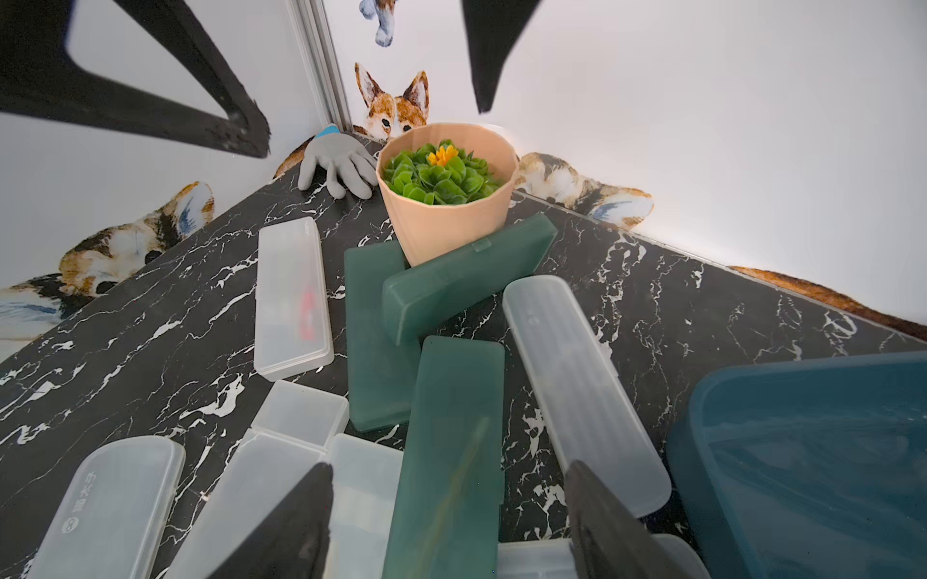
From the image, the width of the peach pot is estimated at fourteen centimetres.
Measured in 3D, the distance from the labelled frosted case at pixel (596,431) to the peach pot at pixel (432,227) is twenty-two centimetres.
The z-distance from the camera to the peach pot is thirty centimetres.
